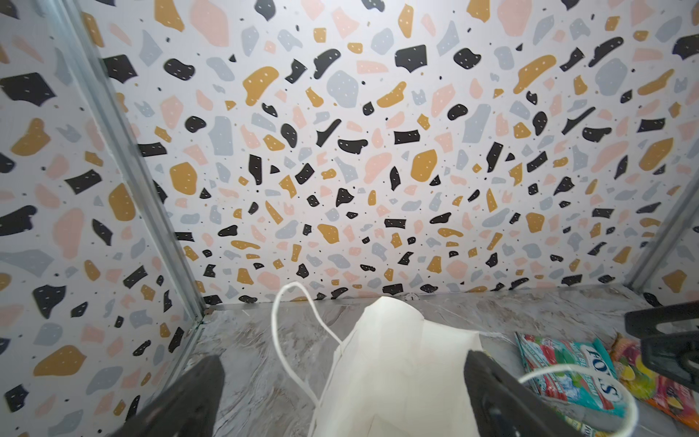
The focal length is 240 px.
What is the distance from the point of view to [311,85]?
1.445 ft

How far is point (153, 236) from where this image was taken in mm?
532

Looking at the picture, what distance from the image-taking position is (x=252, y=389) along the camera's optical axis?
475 mm

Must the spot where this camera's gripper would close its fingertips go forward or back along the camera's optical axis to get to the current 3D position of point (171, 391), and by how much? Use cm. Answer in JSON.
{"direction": "back", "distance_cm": 1.9}

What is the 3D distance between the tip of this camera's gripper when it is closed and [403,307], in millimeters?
205

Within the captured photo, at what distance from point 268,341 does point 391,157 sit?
469 mm

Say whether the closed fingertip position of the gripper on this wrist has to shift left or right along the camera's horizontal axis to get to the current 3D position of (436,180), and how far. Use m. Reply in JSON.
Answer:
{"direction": "right", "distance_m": 0.203}

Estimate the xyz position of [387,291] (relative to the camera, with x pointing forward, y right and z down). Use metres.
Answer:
(0.687, 0.119, 0.159)

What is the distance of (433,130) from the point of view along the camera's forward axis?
0.488 metres

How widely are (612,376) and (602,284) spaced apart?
0.363 meters

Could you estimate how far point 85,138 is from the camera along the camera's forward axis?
0.405m

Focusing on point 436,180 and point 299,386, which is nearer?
point 299,386

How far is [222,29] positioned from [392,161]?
363 mm

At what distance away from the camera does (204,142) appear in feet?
1.560

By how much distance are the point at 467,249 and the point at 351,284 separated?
12.37 inches

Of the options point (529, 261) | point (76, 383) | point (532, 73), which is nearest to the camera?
point (76, 383)

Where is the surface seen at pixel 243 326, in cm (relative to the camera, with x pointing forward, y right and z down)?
(60.1, -25.0, 21.7)

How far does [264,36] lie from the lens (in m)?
0.404

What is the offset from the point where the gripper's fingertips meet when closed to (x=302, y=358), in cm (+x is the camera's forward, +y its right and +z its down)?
(43.0, -8.9, 20.4)

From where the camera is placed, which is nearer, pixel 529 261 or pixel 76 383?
pixel 76 383

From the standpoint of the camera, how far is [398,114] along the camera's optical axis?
0.472m

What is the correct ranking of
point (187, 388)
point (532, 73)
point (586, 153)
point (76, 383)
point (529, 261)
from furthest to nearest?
1. point (529, 261)
2. point (586, 153)
3. point (532, 73)
4. point (76, 383)
5. point (187, 388)

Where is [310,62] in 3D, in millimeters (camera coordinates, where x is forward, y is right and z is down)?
(424, -60, -274)

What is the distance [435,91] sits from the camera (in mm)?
456

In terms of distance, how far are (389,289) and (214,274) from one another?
0.463 meters

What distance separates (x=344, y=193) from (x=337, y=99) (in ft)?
0.577

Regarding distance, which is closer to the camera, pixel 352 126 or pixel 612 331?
pixel 352 126
